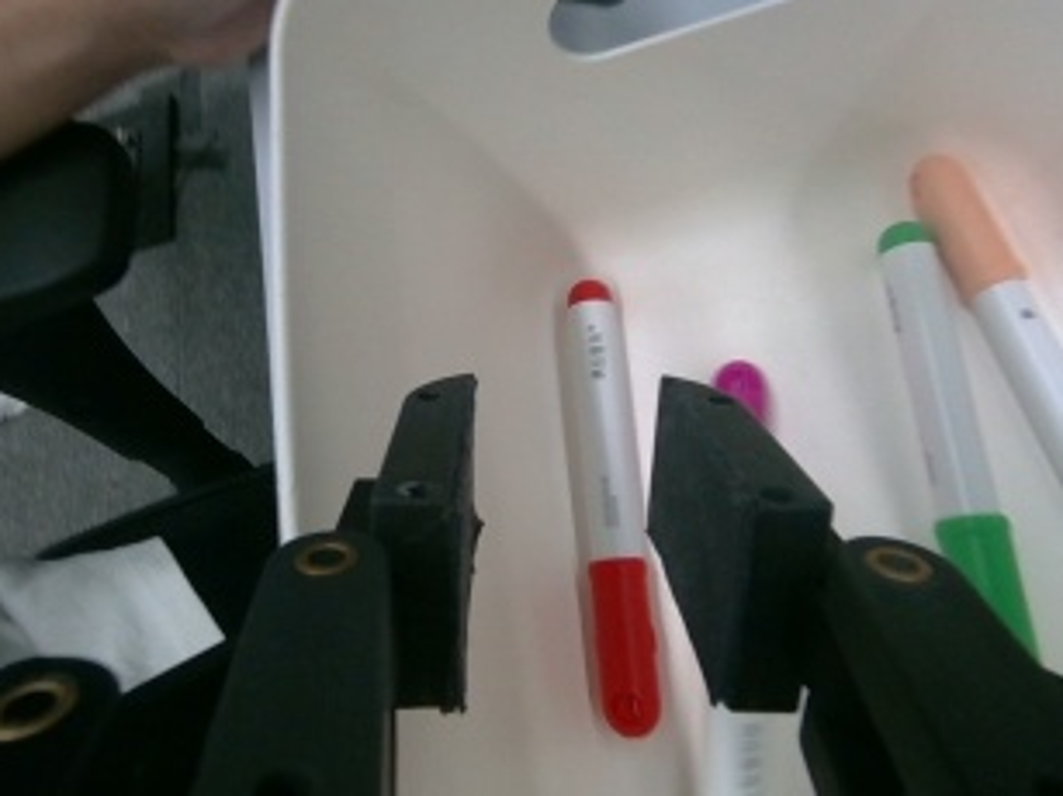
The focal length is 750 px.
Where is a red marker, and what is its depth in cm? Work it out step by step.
Pixel: (597, 337)
Edges: (591, 281), (634, 736)
Span in the image = √((634 − 591)² + (736 − 281)²) = 457 px
True span ≈ 13.5 cm
Distance from the camera = focal length × true span / span in the image = 750 × 13.5 / 457 = 22.2 cm
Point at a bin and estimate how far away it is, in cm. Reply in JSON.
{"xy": [676, 164], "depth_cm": 22.9}
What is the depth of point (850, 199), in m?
0.23
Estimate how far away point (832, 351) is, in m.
0.23
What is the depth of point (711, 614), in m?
0.08
